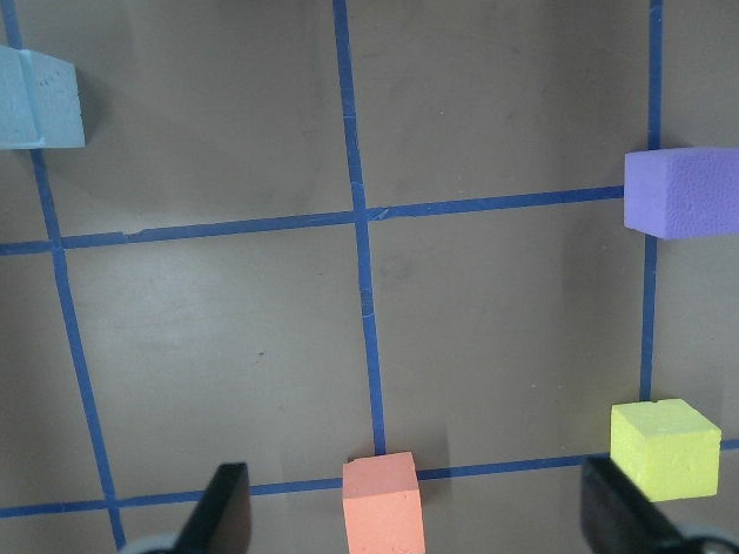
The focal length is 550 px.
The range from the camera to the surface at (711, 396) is 0.479 meters.
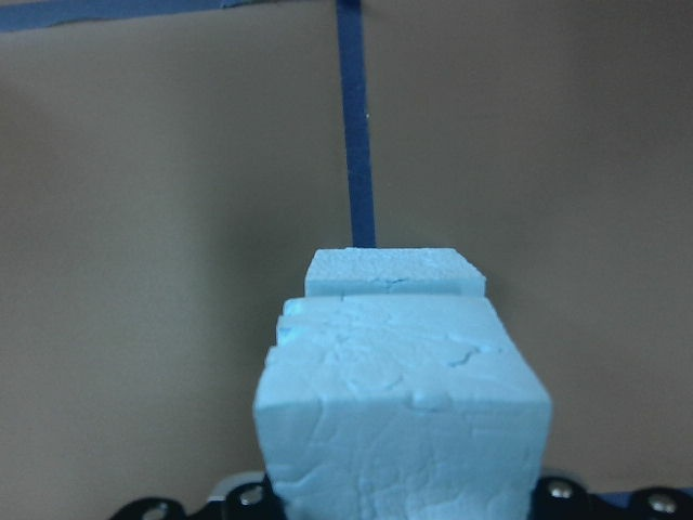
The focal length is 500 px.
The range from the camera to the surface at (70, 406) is 0.236 meters.
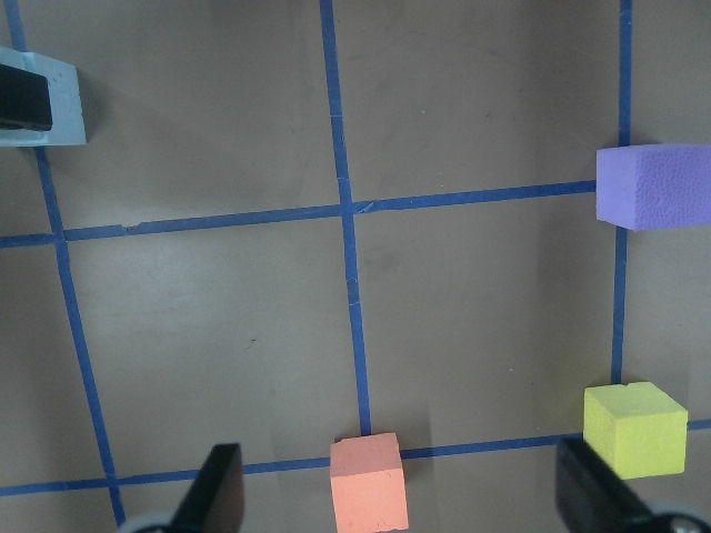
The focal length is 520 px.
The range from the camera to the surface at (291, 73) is 0.409 meters.
